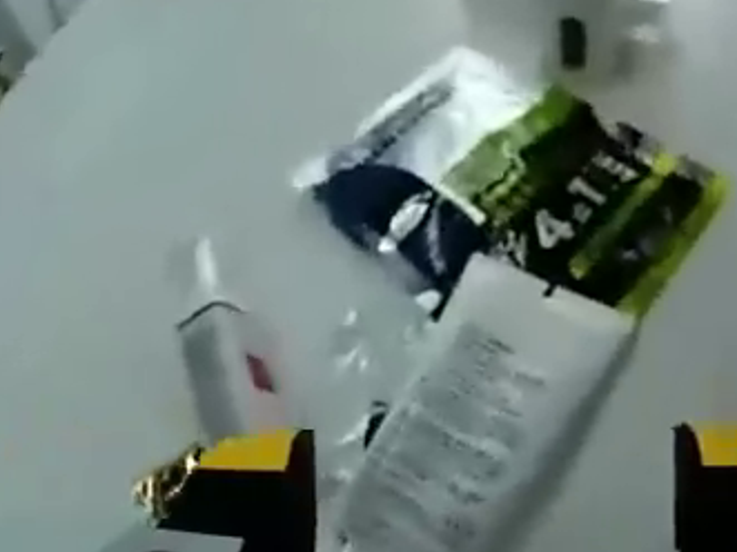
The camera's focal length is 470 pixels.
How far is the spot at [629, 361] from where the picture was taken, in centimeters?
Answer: 13.9 centimeters
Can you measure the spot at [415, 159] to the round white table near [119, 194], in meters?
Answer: 0.222 meters
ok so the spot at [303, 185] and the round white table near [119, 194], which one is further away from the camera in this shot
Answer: the round white table near [119, 194]
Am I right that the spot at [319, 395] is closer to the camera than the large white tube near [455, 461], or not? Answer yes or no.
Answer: no
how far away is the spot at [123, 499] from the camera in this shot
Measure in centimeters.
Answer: 19.4 centimeters
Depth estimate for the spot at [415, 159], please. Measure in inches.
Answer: 8.0 inches
